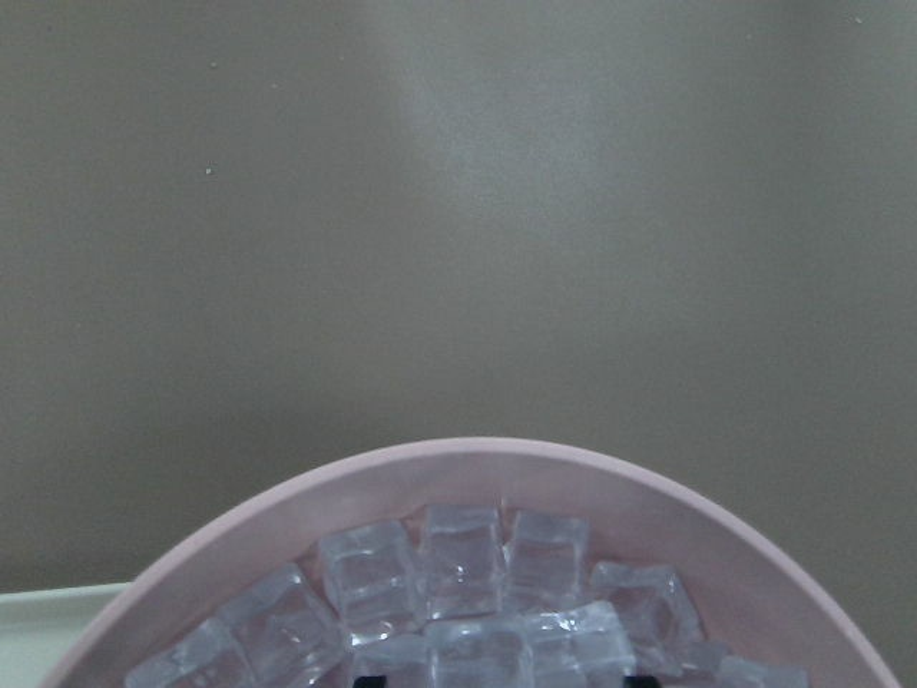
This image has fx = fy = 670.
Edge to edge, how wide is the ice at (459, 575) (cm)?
2.0
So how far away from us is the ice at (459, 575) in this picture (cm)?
16.8
